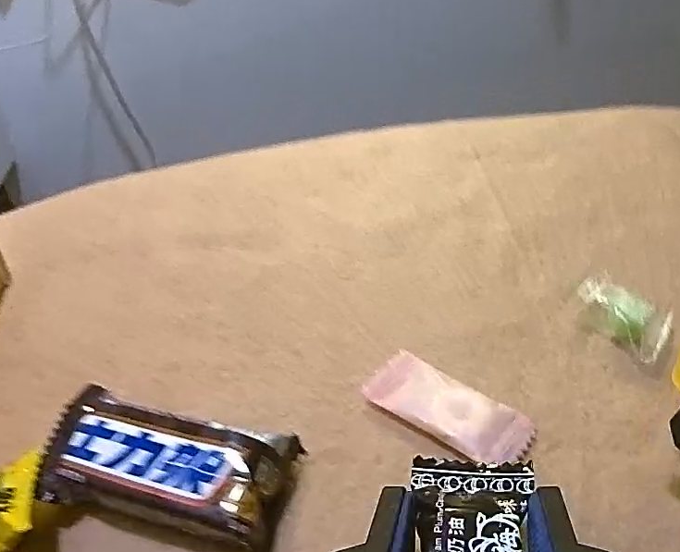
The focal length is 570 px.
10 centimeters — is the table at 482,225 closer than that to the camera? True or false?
False.
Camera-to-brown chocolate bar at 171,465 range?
Roughly 13.5 centimeters.
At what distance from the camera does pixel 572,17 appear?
Roughly 64.5 centimeters.
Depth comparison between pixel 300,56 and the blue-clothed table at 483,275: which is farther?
Not found.
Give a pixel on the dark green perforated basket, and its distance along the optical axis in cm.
Dark green perforated basket not visible.
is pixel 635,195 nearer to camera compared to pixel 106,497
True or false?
False.
